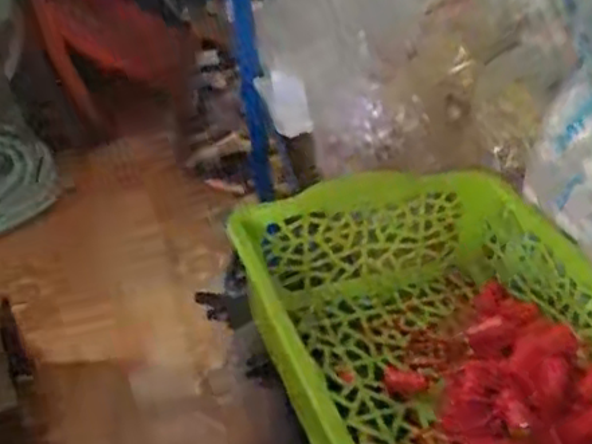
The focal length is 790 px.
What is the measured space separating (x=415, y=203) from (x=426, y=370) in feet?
0.453

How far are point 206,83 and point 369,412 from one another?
1.663 metres

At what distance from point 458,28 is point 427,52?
0.252 ft

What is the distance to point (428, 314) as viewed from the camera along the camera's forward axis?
0.601 m

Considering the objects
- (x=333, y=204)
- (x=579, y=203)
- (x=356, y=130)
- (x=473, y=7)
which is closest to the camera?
(x=579, y=203)

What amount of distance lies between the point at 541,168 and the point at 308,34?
27.2 cm

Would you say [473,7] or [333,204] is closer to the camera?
[333,204]

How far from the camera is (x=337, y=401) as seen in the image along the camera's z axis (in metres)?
0.527

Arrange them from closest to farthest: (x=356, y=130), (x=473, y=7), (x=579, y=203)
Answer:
1. (x=579, y=203)
2. (x=356, y=130)
3. (x=473, y=7)

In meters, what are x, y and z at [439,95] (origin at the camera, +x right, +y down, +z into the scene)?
(0.128, -0.112, 0.697)

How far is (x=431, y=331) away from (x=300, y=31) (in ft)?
1.028

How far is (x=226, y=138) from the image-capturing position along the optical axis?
203.7 cm

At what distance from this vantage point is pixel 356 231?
60.8cm

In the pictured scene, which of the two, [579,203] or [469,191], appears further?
[469,191]

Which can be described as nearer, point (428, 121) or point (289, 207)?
point (289, 207)

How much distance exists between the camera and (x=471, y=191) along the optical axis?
62.6cm

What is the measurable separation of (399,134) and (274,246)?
144mm

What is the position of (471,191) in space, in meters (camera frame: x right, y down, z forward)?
(0.141, -0.025, 0.626)

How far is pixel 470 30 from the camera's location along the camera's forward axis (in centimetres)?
74.8

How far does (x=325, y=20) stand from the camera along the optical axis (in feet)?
2.364

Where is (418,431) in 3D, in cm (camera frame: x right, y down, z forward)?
(7.8, 13.4, 50.2)

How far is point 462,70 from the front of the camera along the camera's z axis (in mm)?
685

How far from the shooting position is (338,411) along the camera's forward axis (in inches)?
20.76
